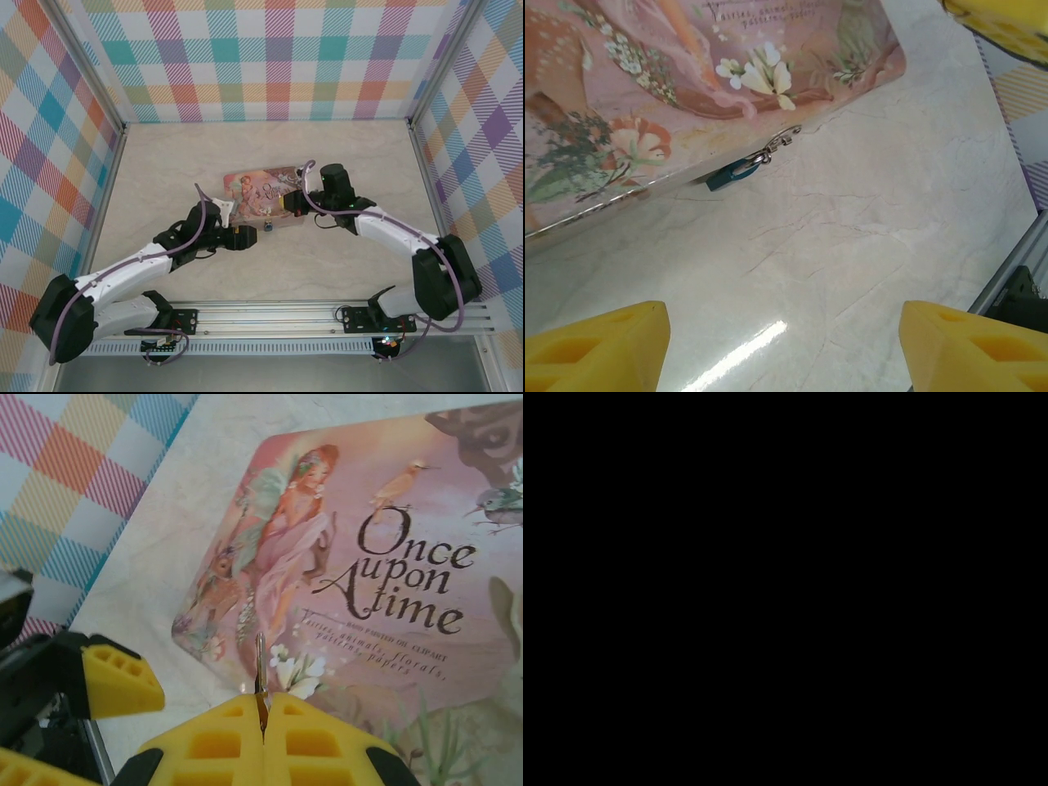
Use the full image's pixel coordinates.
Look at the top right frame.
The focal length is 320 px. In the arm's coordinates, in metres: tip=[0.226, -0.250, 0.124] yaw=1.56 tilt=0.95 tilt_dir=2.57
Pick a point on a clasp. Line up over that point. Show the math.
Clasp: at (780, 140)
Going straight down, the gripper lands at: (668, 309)
Gap right in the picture ≈ 0.020 m
Gap up in the picture ≈ 0.075 m
Picture right, in the arm's axes = (cos(yaw), sin(yaw)) = (cos(1.56), sin(1.56)) = (0.011, 1.000)
Picture up, in the arm's axes = (-sin(yaw), cos(yaw)) = (-1.000, 0.011)
Move = gap right × picture right + gap up × picture up = 0.020 × (0.011, 1.000) + 0.075 × (-1.000, 0.011) = (-0.075, 0.021) m
Goal = tip + move = (0.226, -0.250) + (-0.075, 0.021) = (0.151, -0.229) m
Distance to move = √((-0.075)² + 0.021²) = 0.078 m
Already lined up (within 0.02 m)? 0.078 ≥ 0.02, so no
